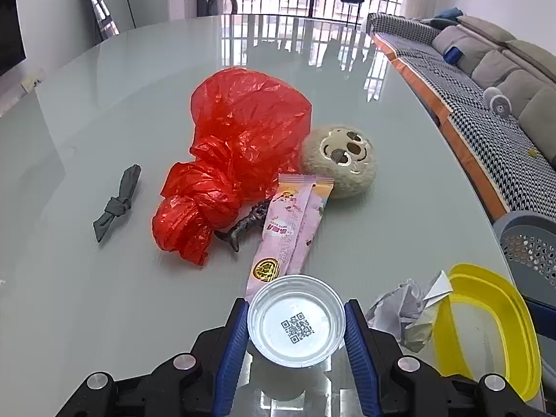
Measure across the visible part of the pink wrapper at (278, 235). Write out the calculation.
True size: about 3.3 cm
Edges: (262, 230), (310, 246)
Apparent size = sqrt((310 - 262)^2 + (246 - 230)^2) = 51 px
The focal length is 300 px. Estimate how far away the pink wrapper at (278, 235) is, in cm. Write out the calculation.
Depth = focal length * true size / apparent size = 300 * 3.3 / 51 = 19.4 cm
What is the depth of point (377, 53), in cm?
59.2
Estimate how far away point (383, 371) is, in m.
0.076
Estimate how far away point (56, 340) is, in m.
0.143
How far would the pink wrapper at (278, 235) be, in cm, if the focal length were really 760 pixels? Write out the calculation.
Depth = focal length * true size / apparent size = 760 * 3.3 / 51 = 49.2 cm
